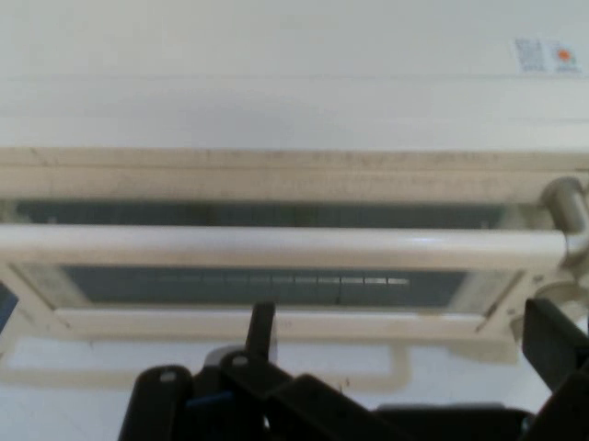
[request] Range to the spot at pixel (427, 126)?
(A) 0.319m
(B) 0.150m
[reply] A
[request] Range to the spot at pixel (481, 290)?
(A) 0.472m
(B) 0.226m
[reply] A
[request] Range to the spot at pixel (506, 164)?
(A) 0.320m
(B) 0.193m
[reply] A
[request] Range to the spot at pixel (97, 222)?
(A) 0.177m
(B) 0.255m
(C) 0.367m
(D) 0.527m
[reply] C
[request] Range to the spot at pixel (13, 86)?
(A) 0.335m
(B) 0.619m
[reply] A
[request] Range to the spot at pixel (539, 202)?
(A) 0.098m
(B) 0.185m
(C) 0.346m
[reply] C
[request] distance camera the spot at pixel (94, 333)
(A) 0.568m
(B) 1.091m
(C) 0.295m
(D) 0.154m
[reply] A
